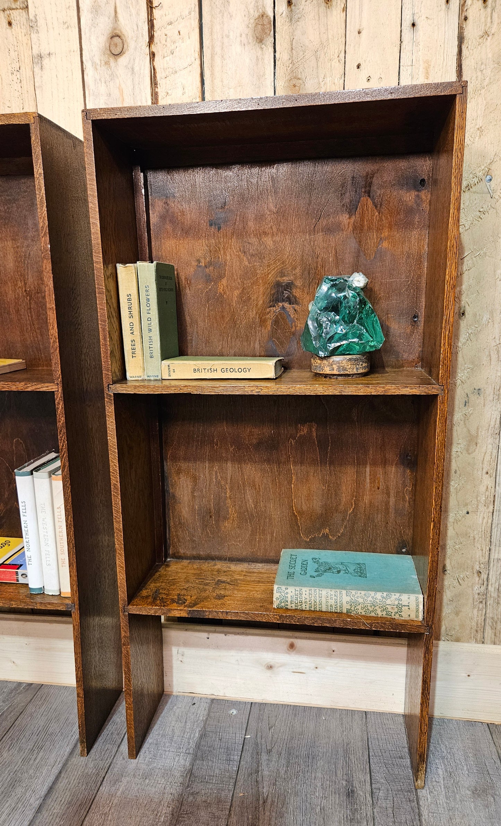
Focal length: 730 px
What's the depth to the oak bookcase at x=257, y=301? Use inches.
42 in, roughly.
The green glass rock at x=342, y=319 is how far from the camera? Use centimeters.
Its depth is about 94 cm.
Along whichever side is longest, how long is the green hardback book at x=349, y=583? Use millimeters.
It's 201 mm long.
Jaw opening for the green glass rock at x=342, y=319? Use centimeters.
Close to 10 cm.
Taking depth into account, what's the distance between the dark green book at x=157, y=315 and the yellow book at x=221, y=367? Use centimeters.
Estimated: 11 cm.
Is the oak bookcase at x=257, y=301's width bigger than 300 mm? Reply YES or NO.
YES.
